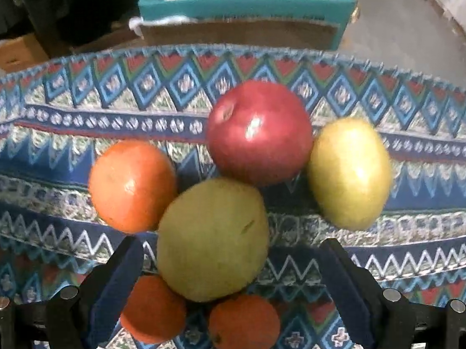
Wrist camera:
With a horizontal ruler's zero at the left edge of the photo, which has the smaller reading, the orange seen at (133, 179) or the dark red apple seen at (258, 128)?
The orange

After a 90-degree clockwise rotation of the image, is the dark red apple positioned above or below the orange seen at (133, 179)?
Below

